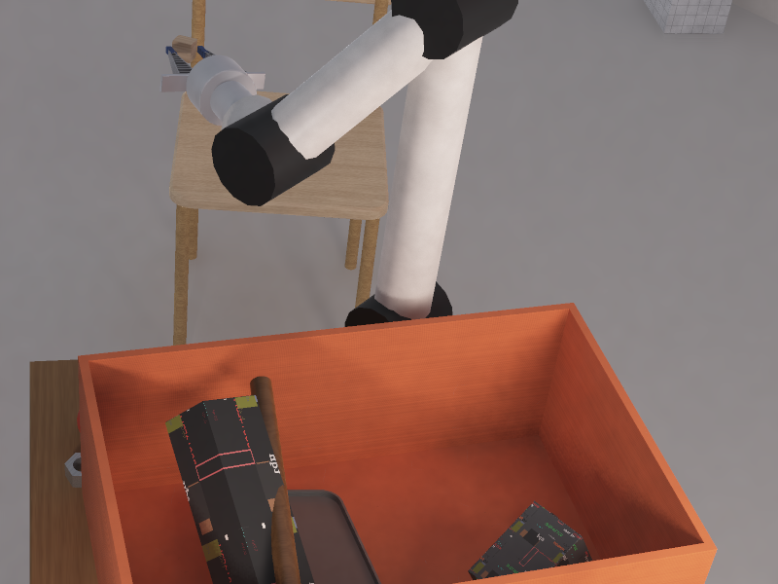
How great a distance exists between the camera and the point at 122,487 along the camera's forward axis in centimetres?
178.4

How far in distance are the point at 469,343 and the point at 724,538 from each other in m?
1.404

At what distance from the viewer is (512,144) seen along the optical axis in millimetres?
4046

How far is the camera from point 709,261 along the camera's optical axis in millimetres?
3727

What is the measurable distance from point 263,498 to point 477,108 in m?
2.755

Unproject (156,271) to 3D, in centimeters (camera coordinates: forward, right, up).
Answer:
(345.8, -54.4, 4.9)

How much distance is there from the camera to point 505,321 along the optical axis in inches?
70.46

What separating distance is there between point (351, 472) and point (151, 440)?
0.262 meters

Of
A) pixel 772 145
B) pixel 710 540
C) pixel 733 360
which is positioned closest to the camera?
pixel 710 540

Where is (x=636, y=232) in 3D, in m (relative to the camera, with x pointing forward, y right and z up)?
(3.790, 0.633, 0.153)

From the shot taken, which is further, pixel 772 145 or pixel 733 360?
pixel 772 145

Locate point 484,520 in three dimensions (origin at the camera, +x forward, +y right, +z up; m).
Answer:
(1.816, 0.117, -0.280)

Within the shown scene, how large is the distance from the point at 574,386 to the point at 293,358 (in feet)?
1.154

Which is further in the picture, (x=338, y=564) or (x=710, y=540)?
(x=338, y=564)

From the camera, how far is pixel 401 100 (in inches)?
163.68

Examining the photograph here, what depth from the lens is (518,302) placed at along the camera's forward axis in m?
3.516

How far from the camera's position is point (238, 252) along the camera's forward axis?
3.546 m

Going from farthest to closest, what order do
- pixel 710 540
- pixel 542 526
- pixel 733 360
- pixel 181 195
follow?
pixel 733 360, pixel 181 195, pixel 542 526, pixel 710 540

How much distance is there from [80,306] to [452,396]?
66.05 inches

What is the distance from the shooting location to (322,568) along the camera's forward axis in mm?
1683

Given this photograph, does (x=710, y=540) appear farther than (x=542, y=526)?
No

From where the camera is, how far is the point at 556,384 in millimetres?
1867

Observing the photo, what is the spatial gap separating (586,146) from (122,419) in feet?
8.445
